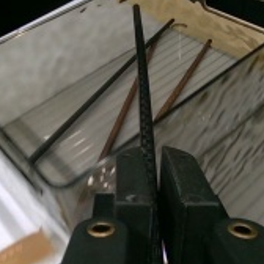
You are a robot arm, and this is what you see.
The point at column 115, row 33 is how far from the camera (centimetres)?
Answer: about 35.2cm
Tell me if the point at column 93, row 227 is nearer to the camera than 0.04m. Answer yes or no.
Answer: no
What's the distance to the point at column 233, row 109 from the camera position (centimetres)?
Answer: about 26.8cm
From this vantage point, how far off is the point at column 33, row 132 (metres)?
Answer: about 0.303m
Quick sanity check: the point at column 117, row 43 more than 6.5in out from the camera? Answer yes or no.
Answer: yes
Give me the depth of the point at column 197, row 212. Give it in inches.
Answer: about 2.8in
